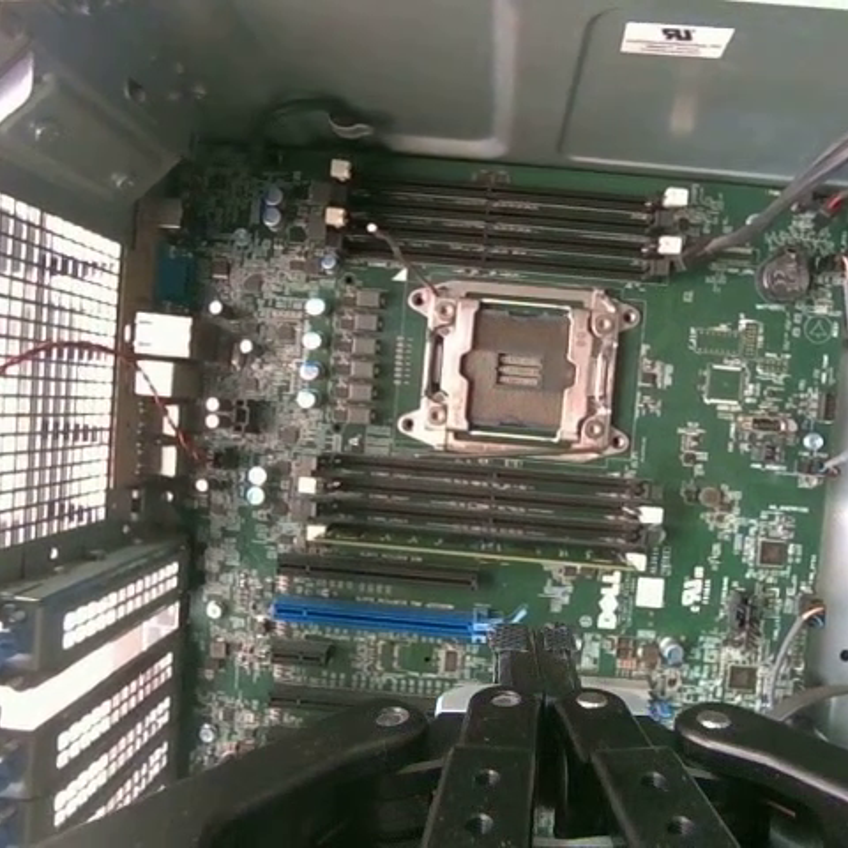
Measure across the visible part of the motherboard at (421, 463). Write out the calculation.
Actual span: about 27.6 cm
Edge pixels: (203, 456), (823, 478)
Span in the image = sqrt((823 - 203)^2 + (478 - 456)^2) = 620 px
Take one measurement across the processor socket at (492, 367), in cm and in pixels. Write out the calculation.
Actual span: about 8.4 cm
Edge pixels: (425, 363), (614, 377)
Span in the image = sqrt((614 - 425)^2 + (377 - 363)^2) = 190 px
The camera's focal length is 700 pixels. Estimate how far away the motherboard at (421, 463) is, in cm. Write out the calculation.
Distance from the camera = focal length * actual span / span in the image = 700 * 27.6 / 620 = 31.2 cm
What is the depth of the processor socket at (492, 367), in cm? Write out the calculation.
Distance from the camera = focal length * actual span / span in the image = 700 * 8.4 / 190 = 30.9 cm
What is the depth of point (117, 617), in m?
0.26
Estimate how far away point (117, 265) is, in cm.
27.8
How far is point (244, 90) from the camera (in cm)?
26.6
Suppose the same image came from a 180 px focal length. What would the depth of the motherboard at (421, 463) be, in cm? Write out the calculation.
Distance from the camera = focal length * actual span / span in the image = 180 * 27.6 / 620 = 8.0 cm
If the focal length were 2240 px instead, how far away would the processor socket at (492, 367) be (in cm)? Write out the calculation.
Distance from the camera = focal length * actual span / span in the image = 2240 * 8.4 / 190 = 99.0 cm
